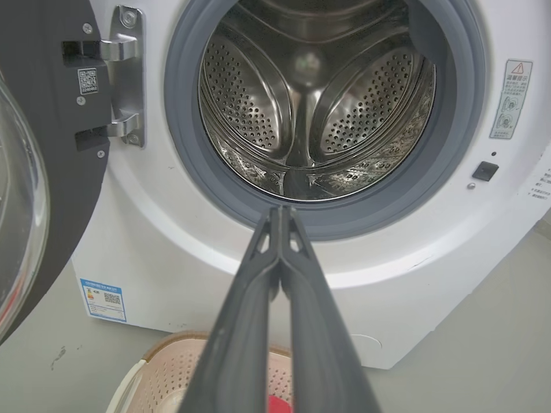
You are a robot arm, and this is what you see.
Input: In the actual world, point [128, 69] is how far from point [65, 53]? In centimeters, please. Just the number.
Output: 6.9
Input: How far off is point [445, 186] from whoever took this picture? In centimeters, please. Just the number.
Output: 34.9
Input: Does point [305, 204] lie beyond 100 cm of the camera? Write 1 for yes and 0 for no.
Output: 0
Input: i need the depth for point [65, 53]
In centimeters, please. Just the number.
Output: 22.7
